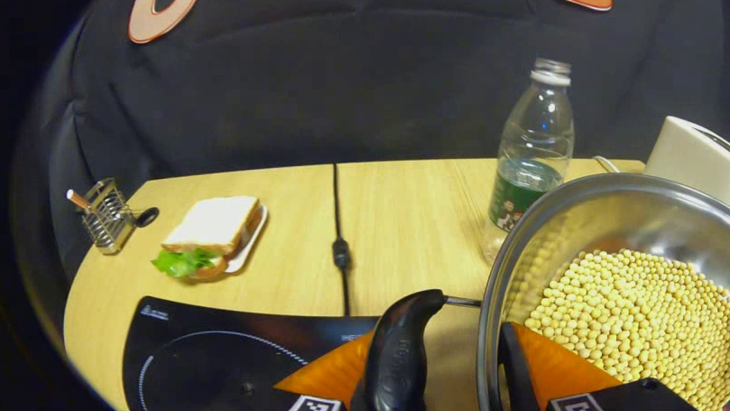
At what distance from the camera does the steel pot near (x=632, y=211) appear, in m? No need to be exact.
Approximately 0.15 m
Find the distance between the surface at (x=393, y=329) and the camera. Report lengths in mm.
Approximately 111 mm
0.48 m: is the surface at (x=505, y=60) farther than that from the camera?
No
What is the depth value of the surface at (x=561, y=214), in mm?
Approximately 149 mm
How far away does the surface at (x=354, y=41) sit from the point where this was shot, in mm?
Approximately 343 mm
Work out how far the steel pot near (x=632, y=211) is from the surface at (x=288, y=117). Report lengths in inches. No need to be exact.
Approximately 18 in
